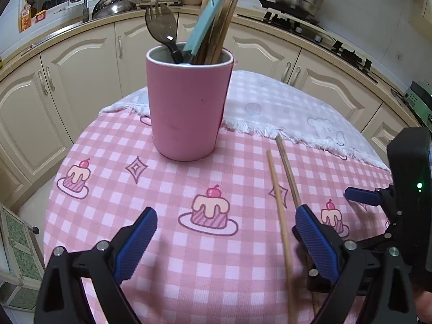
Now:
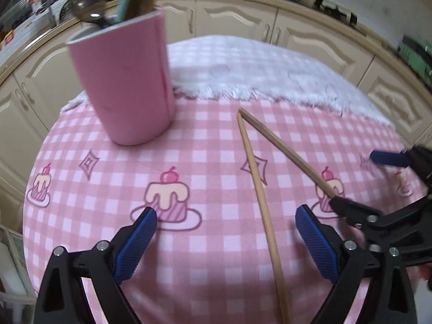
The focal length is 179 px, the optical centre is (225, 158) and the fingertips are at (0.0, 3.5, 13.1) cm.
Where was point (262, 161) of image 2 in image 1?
[284, 189]
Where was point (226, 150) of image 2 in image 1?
[258, 178]
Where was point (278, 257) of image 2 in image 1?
[291, 261]
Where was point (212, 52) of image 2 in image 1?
[246, 89]
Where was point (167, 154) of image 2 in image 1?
[212, 174]
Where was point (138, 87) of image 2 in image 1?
[205, 118]
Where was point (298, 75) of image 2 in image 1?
[315, 121]
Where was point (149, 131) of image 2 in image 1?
[200, 153]
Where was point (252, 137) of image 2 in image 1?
[277, 170]
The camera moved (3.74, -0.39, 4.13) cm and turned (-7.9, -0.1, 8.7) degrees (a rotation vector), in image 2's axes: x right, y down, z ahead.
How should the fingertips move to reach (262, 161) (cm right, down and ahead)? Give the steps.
Same point in image 1: (284, 189)
Lens distortion: too large to triangulate
Depth by eye ≈ 15.5 cm
Right of the camera = (x - centre x) * depth / focal length = (262 - 225) * 15.5 / 179 = 3.2 cm
Down from the camera = (y - centre y) * depth / focal length = (161 - 158) * 15.5 / 179 = 0.3 cm
Offset = (right, down, depth) - fingertips = (3.2, 0.3, 15.5) - (0.0, 3.5, 13.1) = (3.2, -3.2, 2.4) cm
Would closing now pinch that exact spot? no
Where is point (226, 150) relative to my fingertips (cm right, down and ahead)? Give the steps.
Same point in image 1: (258, 178)
Lens distortion: small
With the camera's turn undone = (258, 178) rotated by (7.9, 0.1, -8.7) degrees = (259, 148)
Disparity in x = 259 - 226 = 33 px
Pixels from centre = 259 - 225 = 34 px
Depth = (focal length * move right - pixels from centre * move ahead) / disparity = (179 * 3.74 - 34 * 4.13) / 33 = (669.46 - 140.42) / 33 = 529.04 / 33 = 16.0 cm
Right of the camera = (x - centre x) * depth / focal length = (226 - 225) * 16.0 / 179 = 0.1 cm
Down from the camera = (y - centre y) * depth / focal length = (150 - 158) * 16.0 / 179 = -0.7 cm
Offset = (right, down, depth) - fingertips = (0.1, -0.7, 16.0) - (0.0, 3.5, 13.1) = (0.1, -4.2, 2.9) cm
Would closing now pinch that exact spot? no
